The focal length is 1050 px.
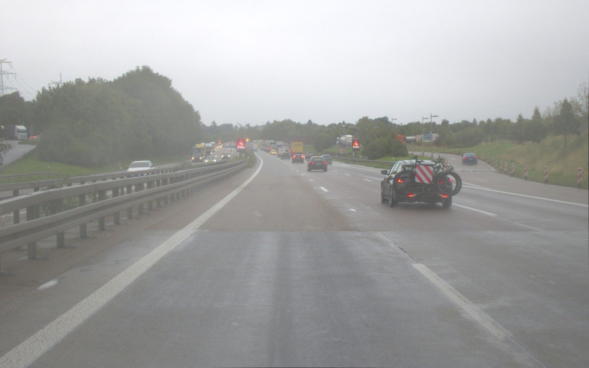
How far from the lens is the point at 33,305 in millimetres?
10401

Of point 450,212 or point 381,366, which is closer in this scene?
point 381,366

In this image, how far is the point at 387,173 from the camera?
29217mm

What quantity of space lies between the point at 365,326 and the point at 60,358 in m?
2.70

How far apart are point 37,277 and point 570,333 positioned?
6.96 meters

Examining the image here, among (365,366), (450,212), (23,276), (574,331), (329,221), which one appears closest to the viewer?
(365,366)

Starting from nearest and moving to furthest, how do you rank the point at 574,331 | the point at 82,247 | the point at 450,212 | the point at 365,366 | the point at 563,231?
1. the point at 365,366
2. the point at 574,331
3. the point at 82,247
4. the point at 563,231
5. the point at 450,212

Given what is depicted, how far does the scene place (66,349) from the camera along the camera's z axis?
7.98 m

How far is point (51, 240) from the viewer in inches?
675

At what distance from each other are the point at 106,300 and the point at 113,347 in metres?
2.31

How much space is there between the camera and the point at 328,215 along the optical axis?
2444cm

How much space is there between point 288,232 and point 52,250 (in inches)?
187

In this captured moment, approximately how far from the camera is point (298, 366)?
742 cm

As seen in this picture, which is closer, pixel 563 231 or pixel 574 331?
pixel 574 331

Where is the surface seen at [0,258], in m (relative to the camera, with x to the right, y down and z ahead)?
(-4.17, 1.11, 15.01)

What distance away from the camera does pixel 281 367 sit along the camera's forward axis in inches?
291

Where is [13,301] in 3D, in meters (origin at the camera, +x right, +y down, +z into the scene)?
(-2.88, 1.24, 10.85)

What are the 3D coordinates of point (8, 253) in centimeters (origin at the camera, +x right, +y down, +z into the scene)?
(-376, 96, 1390)

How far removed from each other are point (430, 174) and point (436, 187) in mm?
392

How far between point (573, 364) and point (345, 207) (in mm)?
20443

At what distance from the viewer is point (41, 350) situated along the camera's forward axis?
804cm

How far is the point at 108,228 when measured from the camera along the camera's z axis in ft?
66.7

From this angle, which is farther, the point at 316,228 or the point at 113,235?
the point at 316,228
